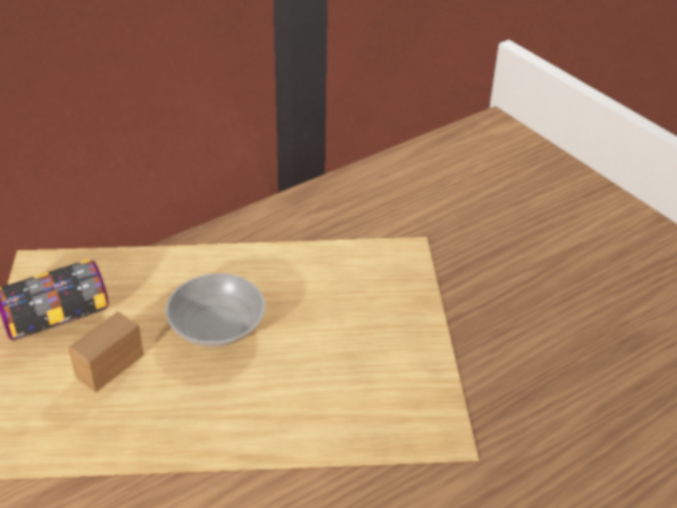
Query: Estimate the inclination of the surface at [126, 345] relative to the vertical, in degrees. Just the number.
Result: 1
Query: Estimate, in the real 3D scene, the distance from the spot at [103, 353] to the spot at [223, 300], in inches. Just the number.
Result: 7.0
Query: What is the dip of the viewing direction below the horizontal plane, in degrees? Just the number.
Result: 41
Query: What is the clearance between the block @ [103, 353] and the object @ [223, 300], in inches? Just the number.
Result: 1.4
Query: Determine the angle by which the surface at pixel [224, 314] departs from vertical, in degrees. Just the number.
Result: 89
